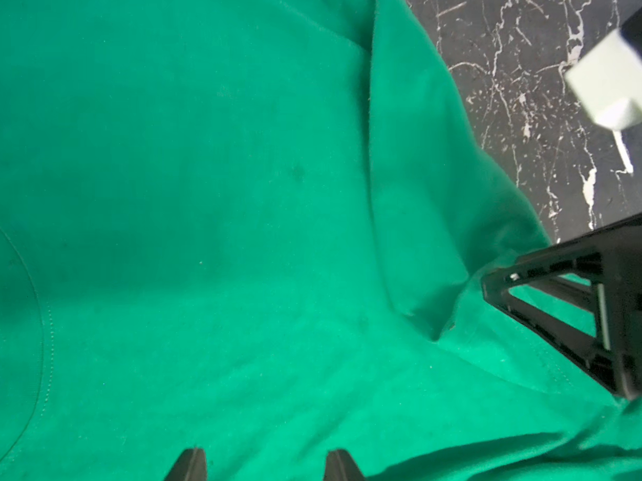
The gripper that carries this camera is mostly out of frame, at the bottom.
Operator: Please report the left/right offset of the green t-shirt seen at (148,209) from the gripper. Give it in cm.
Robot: Left 6.5 cm
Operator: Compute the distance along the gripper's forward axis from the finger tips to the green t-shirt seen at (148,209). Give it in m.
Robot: 0.122 m
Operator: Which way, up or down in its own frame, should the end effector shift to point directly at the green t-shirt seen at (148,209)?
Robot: Up
